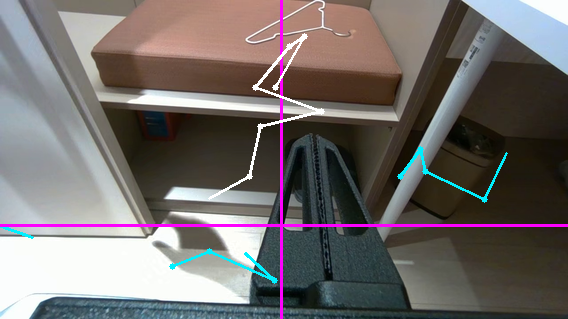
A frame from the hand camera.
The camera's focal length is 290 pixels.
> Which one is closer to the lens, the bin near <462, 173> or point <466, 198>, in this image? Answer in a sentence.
Comparing the bin near <462, 173> and point <466, 198>, the smaller distance from the camera belongs to the bin near <462, 173>.
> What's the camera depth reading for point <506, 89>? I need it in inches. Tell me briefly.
The distance from the camera to point <506, 89> is 44.9 inches.
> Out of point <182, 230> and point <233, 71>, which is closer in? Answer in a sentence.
Comparing how far point <182, 230> and point <233, 71> are from the camera, the nearer is point <233, 71>.
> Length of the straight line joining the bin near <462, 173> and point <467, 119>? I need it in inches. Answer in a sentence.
distance from the bin near <462, 173> to point <467, 119> is roughly 6.3 inches
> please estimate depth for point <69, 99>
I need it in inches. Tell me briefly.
Point <69, 99> has a depth from the camera of 20.8 inches.
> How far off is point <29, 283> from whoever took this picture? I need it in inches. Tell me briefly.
The range from the camera to point <29, 283> is 29.8 inches.
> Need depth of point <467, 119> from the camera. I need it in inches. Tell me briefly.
Point <467, 119> appears at a camera distance of 33.3 inches.
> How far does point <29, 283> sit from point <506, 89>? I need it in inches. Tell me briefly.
The Euclidean distance from point <506, 89> to point <29, 283> measures 68.3 inches.
